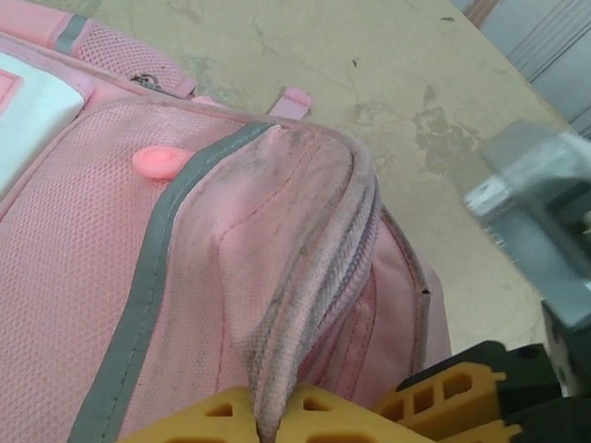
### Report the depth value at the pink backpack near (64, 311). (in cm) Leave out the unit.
17.5

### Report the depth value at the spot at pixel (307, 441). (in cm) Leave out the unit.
6.9

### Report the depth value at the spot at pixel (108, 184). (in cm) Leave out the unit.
20.6

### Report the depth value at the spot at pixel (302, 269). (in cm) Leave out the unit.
9.3

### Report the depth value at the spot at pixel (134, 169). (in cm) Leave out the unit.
21.1

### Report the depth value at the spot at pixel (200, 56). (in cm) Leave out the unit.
41.0

